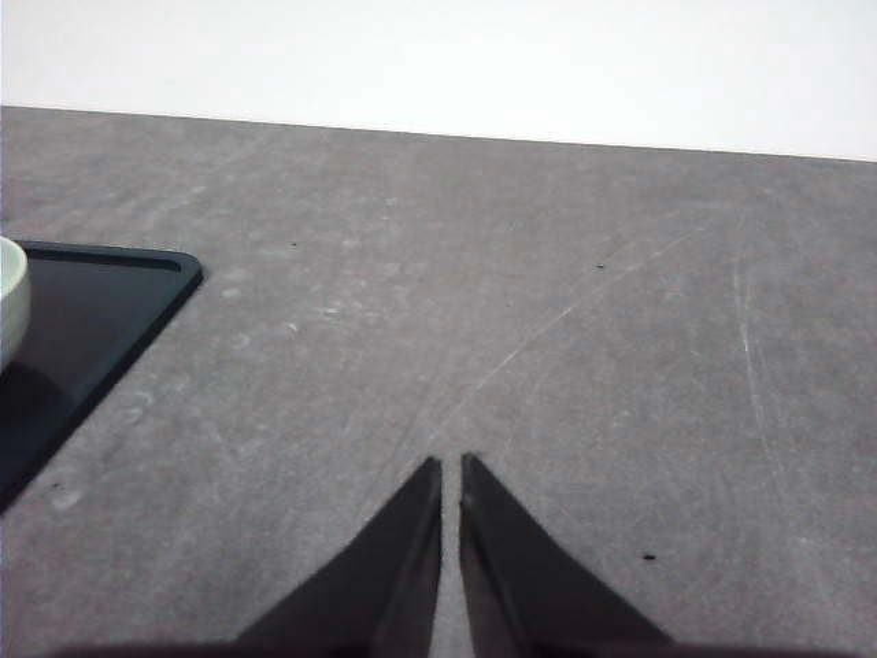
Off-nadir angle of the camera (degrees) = 56
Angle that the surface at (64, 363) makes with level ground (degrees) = 1
